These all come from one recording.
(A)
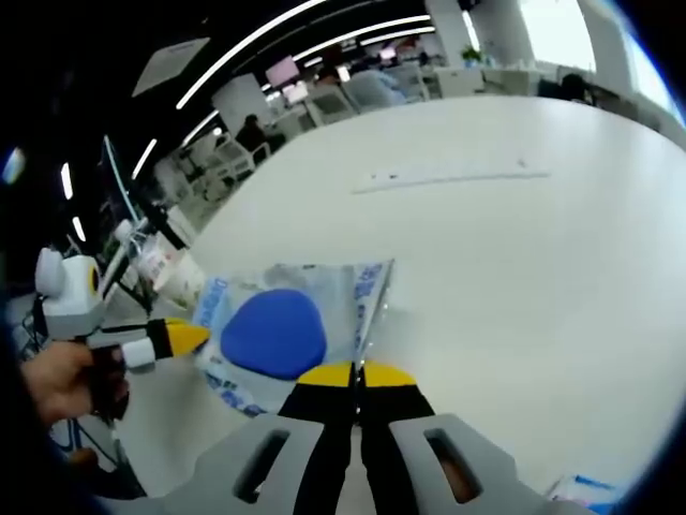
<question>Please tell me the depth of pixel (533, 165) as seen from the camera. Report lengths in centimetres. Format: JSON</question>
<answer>{"result_cm": 22.9}</answer>
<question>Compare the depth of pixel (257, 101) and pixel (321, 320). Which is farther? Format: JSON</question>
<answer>{"result": "pixel (257, 101)"}</answer>
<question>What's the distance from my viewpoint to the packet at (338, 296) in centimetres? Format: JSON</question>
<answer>{"result_cm": 15.6}</answer>
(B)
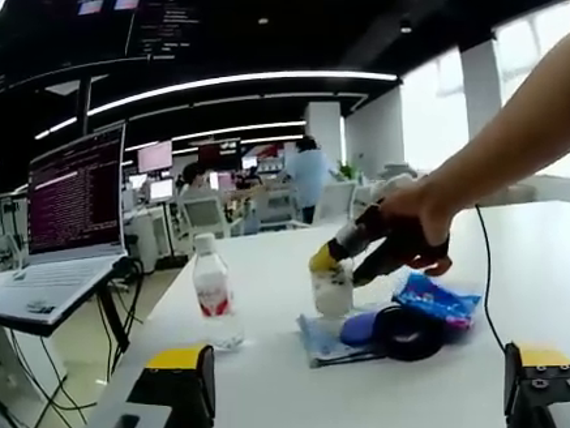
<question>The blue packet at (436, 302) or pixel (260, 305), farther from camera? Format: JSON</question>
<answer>{"result": "pixel (260, 305)"}</answer>
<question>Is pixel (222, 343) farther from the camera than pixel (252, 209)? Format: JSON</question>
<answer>{"result": false}</answer>
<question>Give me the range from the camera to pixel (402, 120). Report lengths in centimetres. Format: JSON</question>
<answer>{"result_cm": 446.3}</answer>
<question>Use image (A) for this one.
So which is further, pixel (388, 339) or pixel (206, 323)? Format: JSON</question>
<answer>{"result": "pixel (206, 323)"}</answer>
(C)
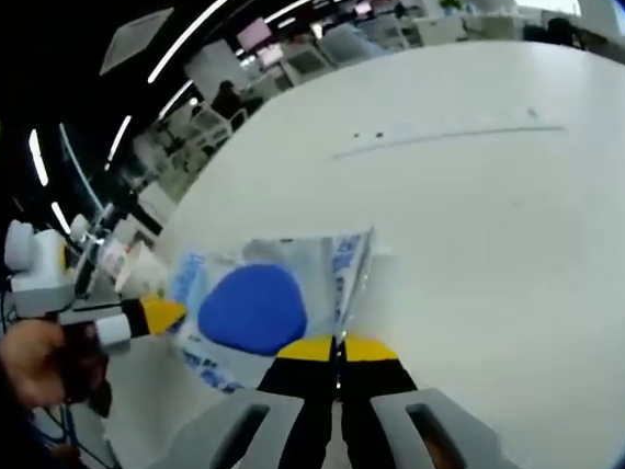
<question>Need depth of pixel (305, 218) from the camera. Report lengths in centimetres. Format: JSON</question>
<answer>{"result_cm": 22.3}</answer>
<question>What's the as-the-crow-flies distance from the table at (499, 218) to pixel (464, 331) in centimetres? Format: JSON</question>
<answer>{"result_cm": 8.3}</answer>
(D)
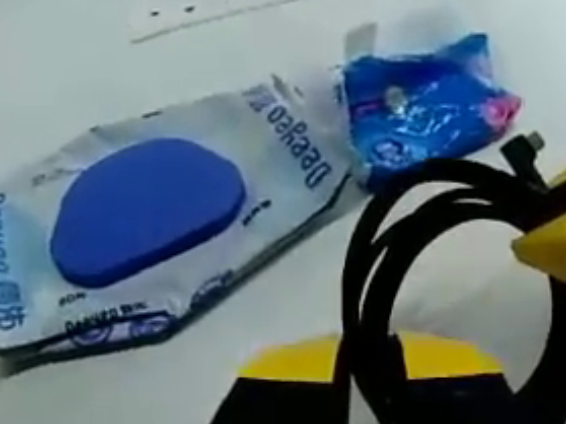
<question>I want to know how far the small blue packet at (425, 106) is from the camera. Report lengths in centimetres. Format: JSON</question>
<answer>{"result_cm": 25.5}</answer>
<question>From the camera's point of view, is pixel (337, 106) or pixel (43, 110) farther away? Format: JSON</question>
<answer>{"result": "pixel (43, 110)"}</answer>
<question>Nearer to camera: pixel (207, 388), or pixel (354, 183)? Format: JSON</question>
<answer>{"result": "pixel (207, 388)"}</answer>
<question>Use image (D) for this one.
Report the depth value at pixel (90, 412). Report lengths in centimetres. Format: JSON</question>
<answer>{"result_cm": 16.9}</answer>
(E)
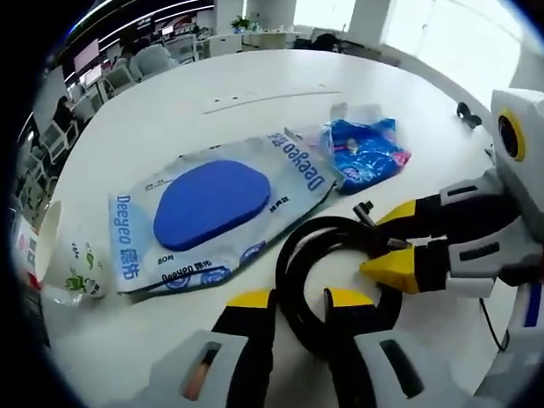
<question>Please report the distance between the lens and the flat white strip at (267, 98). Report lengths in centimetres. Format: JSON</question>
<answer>{"result_cm": 29.2}</answer>
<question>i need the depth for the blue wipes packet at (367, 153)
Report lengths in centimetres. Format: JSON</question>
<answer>{"result_cm": 19.1}</answer>
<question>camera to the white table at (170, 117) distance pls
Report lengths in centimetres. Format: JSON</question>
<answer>{"result_cm": 27.1}</answer>
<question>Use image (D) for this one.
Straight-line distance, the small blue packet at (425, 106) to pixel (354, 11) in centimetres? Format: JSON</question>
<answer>{"result_cm": 15.8}</answer>
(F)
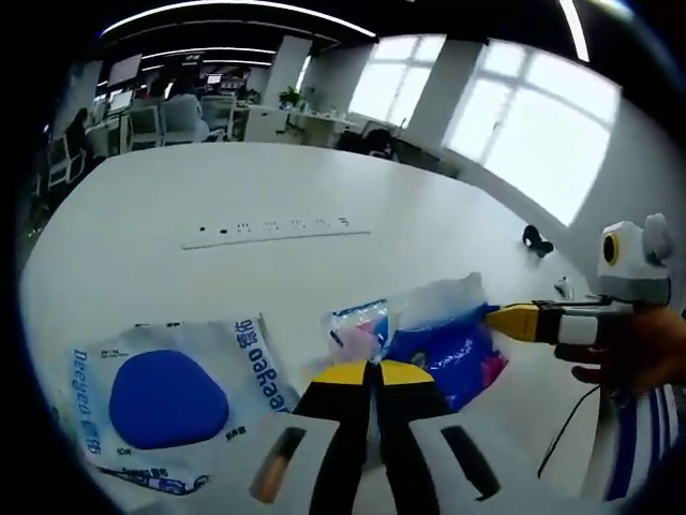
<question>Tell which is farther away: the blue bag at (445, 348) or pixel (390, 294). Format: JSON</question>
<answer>{"result": "pixel (390, 294)"}</answer>
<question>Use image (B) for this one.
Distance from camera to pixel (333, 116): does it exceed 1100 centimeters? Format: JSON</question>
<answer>{"result": false}</answer>
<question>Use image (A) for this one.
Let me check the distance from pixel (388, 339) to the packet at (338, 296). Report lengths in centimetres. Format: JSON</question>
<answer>{"result_cm": 5.1}</answer>
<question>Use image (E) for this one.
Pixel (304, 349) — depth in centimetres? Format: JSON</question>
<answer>{"result_cm": 9.9}</answer>
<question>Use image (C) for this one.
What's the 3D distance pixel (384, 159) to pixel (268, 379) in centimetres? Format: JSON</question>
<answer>{"result_cm": 21.6}</answer>
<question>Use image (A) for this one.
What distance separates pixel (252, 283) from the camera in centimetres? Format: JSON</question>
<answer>{"result_cm": 21.4}</answer>
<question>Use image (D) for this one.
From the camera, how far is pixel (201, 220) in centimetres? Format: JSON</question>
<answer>{"result_cm": 21.3}</answer>
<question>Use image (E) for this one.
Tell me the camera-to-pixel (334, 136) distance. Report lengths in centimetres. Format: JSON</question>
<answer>{"result_cm": 17.3}</answer>
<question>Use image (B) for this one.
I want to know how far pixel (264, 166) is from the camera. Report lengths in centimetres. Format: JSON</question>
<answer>{"result_cm": 598.6}</answer>
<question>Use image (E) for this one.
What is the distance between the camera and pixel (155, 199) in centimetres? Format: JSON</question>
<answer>{"result_cm": 15.4}</answer>
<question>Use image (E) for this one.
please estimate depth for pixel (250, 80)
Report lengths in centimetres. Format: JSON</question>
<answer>{"result_cm": 35.6}</answer>
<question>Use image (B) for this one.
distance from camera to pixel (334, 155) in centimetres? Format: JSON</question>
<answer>{"result_cm": 598.2}</answer>
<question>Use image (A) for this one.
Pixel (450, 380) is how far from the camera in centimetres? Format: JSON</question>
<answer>{"result_cm": 12.5}</answer>
